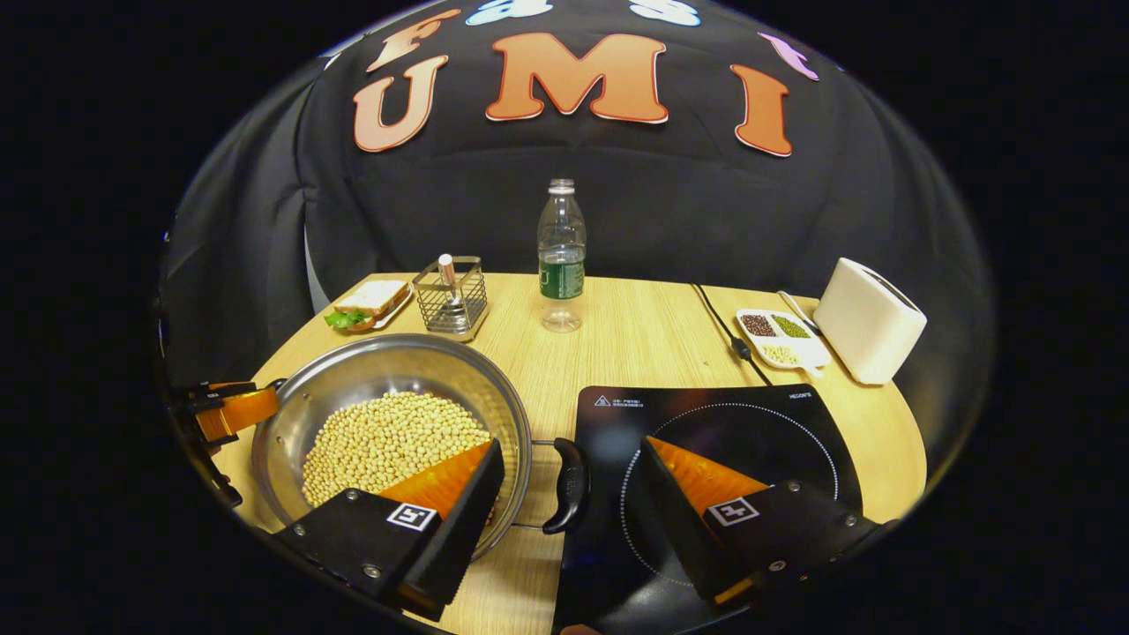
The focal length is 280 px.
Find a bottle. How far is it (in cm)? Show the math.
Pixel: (562, 236)
Edges: (538, 255), (585, 255)
Apparent size = 585 − 538 = 47 px
Physical size ≈ 5.8 cm
Depth = focal length × physical size / apparent size = 280 × 5.8 / 47 = 34.6 cm
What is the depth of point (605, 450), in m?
0.192
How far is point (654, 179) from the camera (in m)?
0.477
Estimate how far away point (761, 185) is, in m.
0.434
